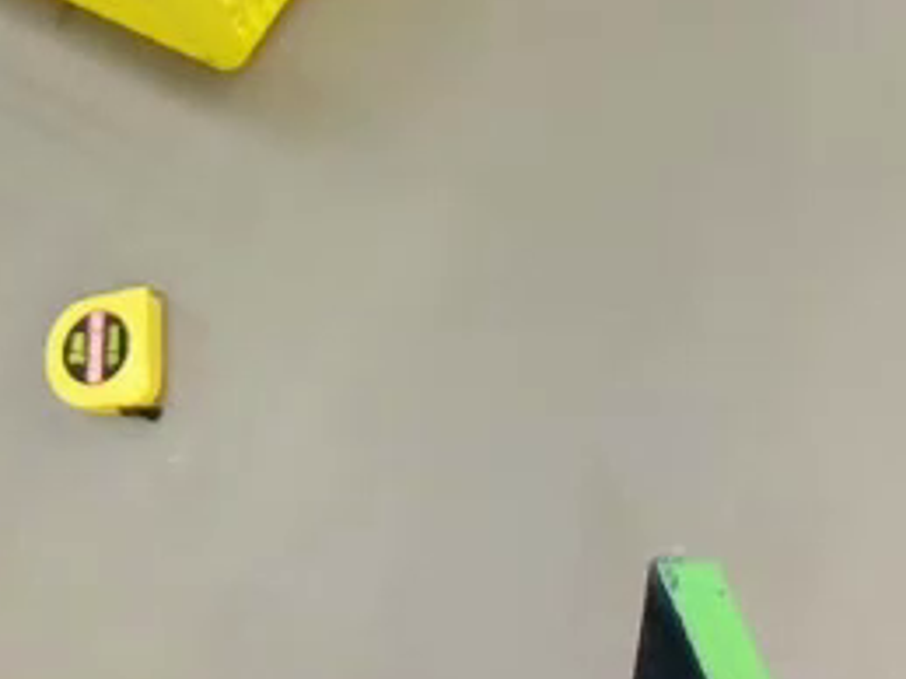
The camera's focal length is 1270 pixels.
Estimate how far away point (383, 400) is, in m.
0.60
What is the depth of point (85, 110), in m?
0.71
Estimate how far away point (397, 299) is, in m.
0.62
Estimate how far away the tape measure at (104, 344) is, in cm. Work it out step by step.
Actual size: about 5.8 cm
Edges: (104, 295), (104, 411)
Size in pixels = 411 - 295 = 116 px
Distance from the camera = focal length * actual size / size in pixels = 1270 * 5.8 / 116 = 63.5 cm
